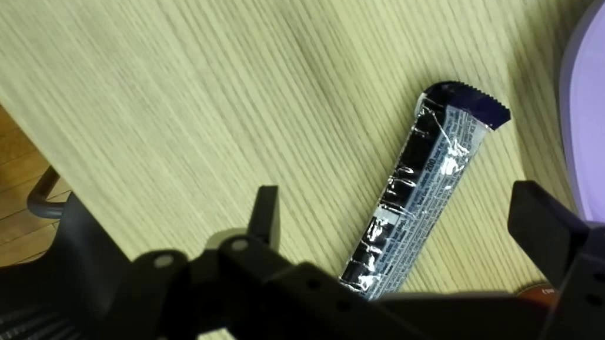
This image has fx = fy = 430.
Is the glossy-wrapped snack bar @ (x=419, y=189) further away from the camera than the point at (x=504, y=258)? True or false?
false
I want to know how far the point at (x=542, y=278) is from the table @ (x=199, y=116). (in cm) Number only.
23.7
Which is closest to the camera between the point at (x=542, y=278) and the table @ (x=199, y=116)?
table @ (x=199, y=116)
